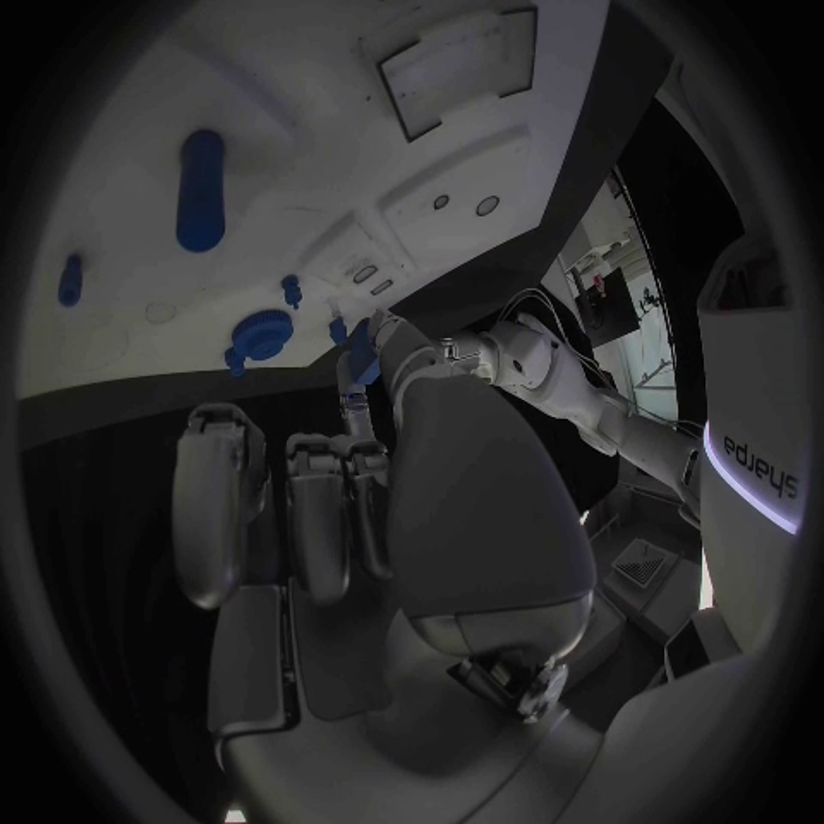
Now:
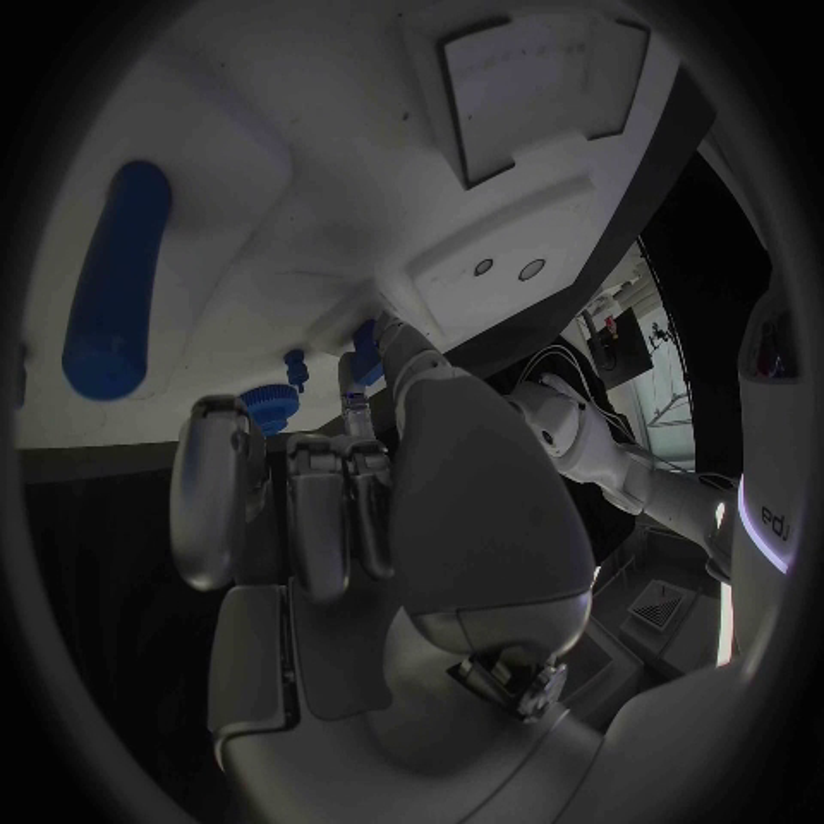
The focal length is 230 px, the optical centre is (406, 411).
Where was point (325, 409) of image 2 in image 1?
[315, 341]
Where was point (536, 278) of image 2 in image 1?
[494, 215]
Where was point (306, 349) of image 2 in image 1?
[300, 274]
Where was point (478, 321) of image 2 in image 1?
[447, 256]
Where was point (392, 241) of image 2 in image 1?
[364, 183]
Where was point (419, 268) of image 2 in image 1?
[388, 204]
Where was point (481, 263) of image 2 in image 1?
[438, 199]
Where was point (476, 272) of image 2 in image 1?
[435, 206]
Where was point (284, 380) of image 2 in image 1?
[281, 304]
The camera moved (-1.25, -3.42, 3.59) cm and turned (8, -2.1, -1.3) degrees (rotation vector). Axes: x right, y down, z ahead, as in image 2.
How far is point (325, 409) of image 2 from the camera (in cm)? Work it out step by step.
In image 1: (315, 341)
Lens distortion: too large to triangulate
Estimated depth: about 26.8 cm
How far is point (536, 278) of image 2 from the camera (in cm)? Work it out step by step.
In image 1: (494, 215)
Lens distortion: too large to triangulate
Estimated depth: about 16.2 cm
